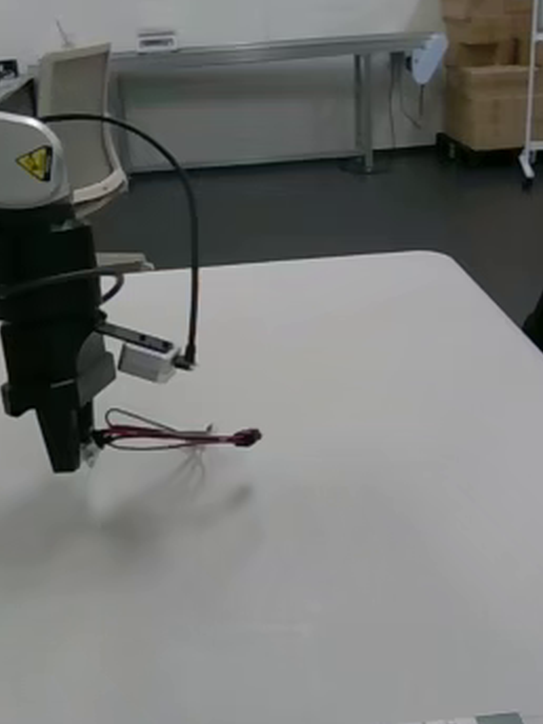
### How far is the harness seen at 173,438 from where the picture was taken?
around 78.9 centimetres

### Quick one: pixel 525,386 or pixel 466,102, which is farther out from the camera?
pixel 466,102

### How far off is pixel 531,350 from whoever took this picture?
around 93.6 centimetres

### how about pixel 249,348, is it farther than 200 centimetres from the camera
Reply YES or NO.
NO

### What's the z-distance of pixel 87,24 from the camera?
around 446.6 centimetres

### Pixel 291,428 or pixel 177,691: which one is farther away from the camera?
pixel 291,428

